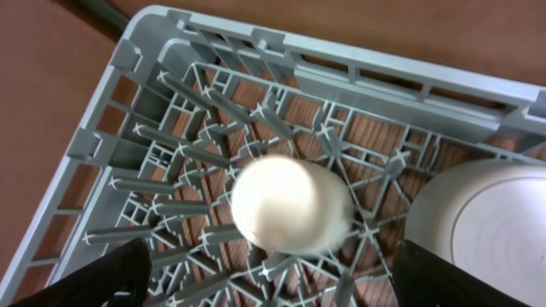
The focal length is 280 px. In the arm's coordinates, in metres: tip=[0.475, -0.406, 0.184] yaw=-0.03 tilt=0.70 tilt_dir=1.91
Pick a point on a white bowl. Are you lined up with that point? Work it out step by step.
White bowl: at (486, 223)
Spot straight below the gripper: (306, 237)
Offset right in the image: about 0.096 m
Offset up in the image: about 0.010 m
Image right, in the arm's axes = (cos(yaw), sin(yaw)) = (cos(-0.03), sin(-0.03)) = (1.000, -0.030)
Image up, in the arm's axes = (-sin(yaw), cos(yaw)) = (0.030, 1.000)
Move = offset right * image right + offset up * image up = 0.096 * (1.000, -0.030) + 0.010 * (0.030, 1.000) = (0.096, 0.007) m
Goal = tip + move = (0.475, -0.406) + (0.096, 0.007) = (0.571, -0.399) m
Length of the move = sqrt(0.096^2 + 0.007^2) = 0.096 m
Lined up (within 0.02 m)? 0.096 >= 0.02, so no
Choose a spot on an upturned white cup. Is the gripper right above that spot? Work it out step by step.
Upturned white cup: at (290, 207)
Spot straight below the gripper: (306, 237)
Offset right in the image: about -0.009 m
Offset up in the image: about 0.018 m
Image right, in the arm's axes = (cos(yaw), sin(yaw)) = (cos(-0.03), sin(-0.03)) = (1.000, -0.030)
Image up, in the arm's axes = (-sin(yaw), cos(yaw)) = (0.030, 1.000)
Move = offset right * image right + offset up * image up = -0.009 * (1.000, -0.030) + 0.018 * (0.030, 1.000) = (-0.008, 0.018) m
Goal = tip + move = (0.475, -0.406) + (-0.008, 0.018) = (0.467, -0.388) m
Length of the move = sqrt((-0.008)^2 + 0.018^2) = 0.01970 m
Lined up (within 0.02 m)? 0.01970 < 0.02, so yes
